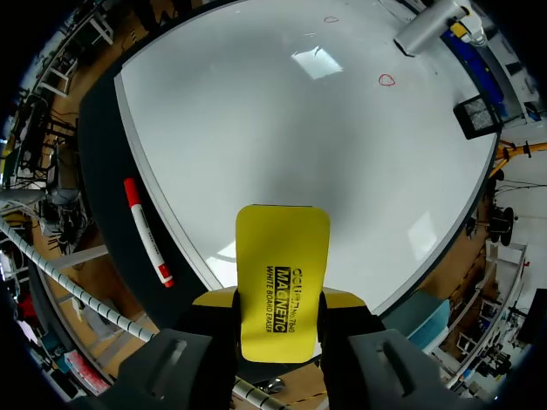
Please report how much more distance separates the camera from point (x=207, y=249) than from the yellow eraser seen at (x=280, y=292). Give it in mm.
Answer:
Approx. 97 mm
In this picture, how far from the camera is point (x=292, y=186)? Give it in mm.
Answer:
Approx. 187 mm
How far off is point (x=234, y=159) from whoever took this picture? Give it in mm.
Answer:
Approx. 185 mm
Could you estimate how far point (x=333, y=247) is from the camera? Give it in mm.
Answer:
Approx. 188 mm
